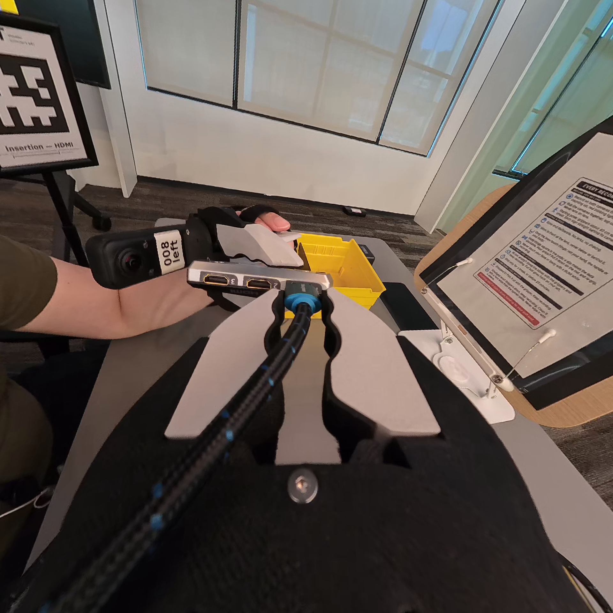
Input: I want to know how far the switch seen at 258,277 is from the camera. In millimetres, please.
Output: about 153 mm
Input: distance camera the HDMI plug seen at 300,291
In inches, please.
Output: about 5.2 in
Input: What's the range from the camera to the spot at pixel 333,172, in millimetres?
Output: about 2938 mm
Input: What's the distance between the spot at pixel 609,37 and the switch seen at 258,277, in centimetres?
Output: about 505.1 cm
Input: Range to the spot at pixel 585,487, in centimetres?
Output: about 42.4 cm
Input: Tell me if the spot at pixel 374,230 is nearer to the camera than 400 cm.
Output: yes
